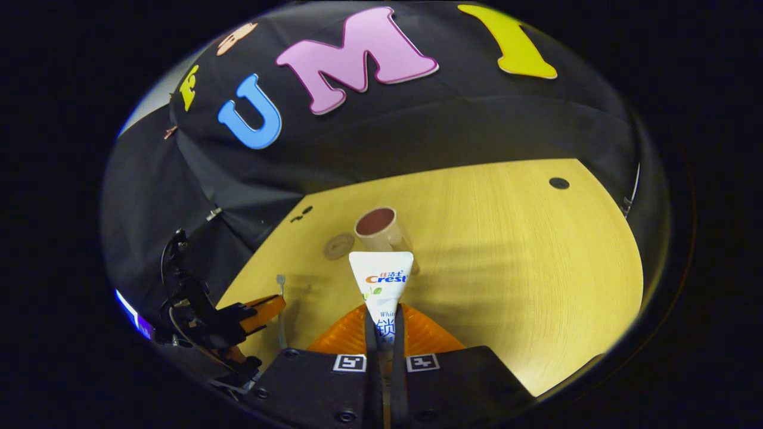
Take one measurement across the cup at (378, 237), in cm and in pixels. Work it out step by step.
Real span ≈ 6.9 cm
Opposite edges: (363, 245), (402, 226)
Span in pixels = √((402 - 363)² + (245 - 226)²) = 43 px
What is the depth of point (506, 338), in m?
0.156
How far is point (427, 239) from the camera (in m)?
0.362
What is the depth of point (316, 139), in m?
0.535
